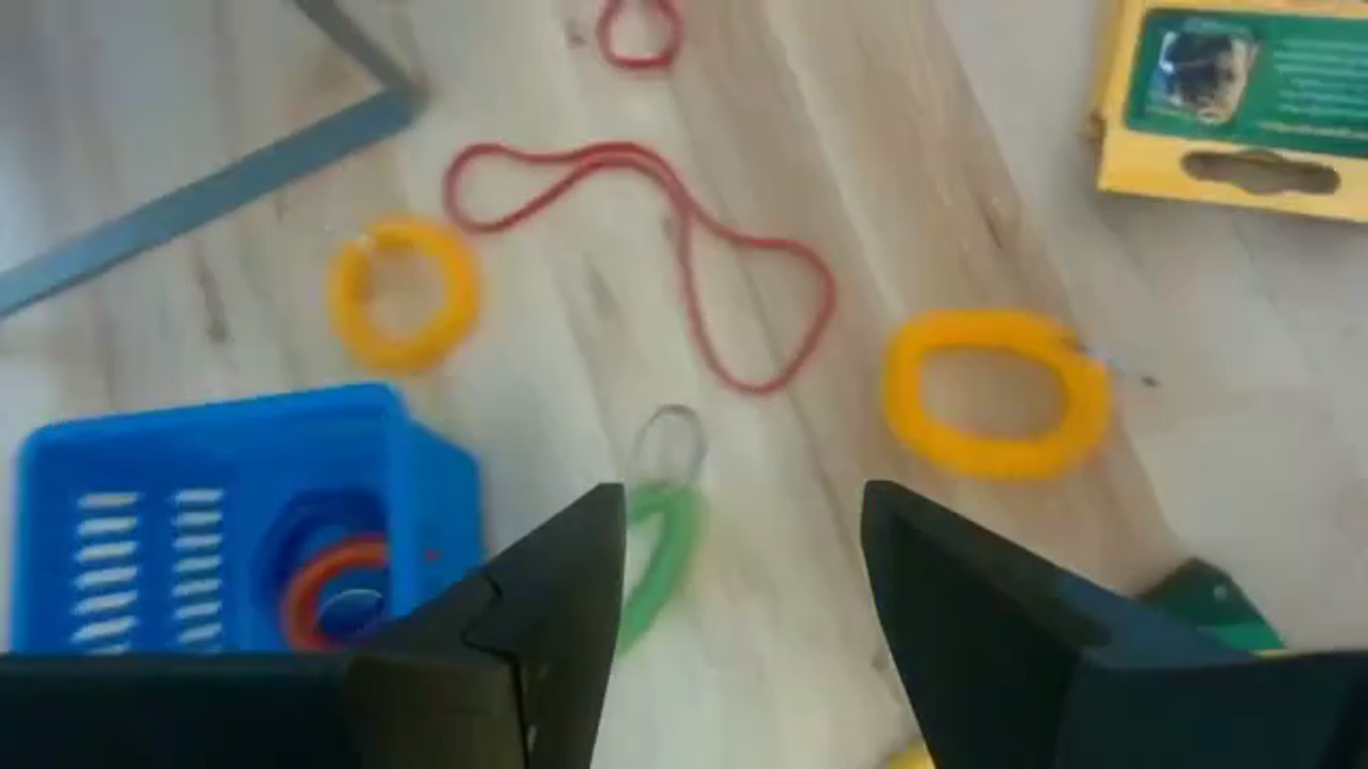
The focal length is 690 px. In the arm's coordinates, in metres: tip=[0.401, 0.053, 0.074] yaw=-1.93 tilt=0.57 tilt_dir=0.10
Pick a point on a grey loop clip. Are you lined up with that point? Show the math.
Grey loop clip: pixel (670, 447)
Going straight down, the gripper lands at: (810, 506)
Error right in the picture ~ -0.040 m
Error up in the picture ~ 0.017 m
Picture right, in the arm's axes = (cos(yaw), sin(yaw)) = (cos(-1.93), sin(-1.93)) = (-0.352, -0.936)
Picture up, in the arm's axes = (-sin(yaw), cos(yaw)) = (0.936, -0.352)
Move = error right * picture right + error up * picture up = -0.040 * (-0.352, -0.936) + 0.017 * (0.936, -0.352) = (0.030, 0.031) m
New position = tip + move = (0.401, 0.053) + (0.030, 0.031) = (0.431, 0.084) m
Length of the move = sqrt(0.030**2 + 0.031**2) = 0.043 m
Lined up (within 0.02 m)? 0.043 >= 0.02, so no
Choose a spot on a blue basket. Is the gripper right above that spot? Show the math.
Blue basket: pixel (216, 537)
Going straight down, the gripper lands at: (810, 506)
Error right in the picture ~ -0.187 m
Error up in the picture ~ -0.009 m
Picture right, in the arm's axes = (cos(yaw), sin(yaw)) = (cos(-1.93), sin(-1.93)) = (-0.352, -0.936)
Picture up, in the arm's axes = (-sin(yaw), cos(yaw)) = (0.936, -0.352)
Move = error right * picture right + error up * picture up = -0.187 * (-0.352, -0.936) + (-0.009) * (0.936, -0.352) = (0.057, 0.178) m
New position = tip + move = (0.401, 0.053) + (0.057, 0.178) = (0.458, 0.231) m
Length of the move = sqrt(0.057**2 + 0.178**2) = 0.187 m
Lined up (within 0.02 m)? 0.187 >= 0.02, so no
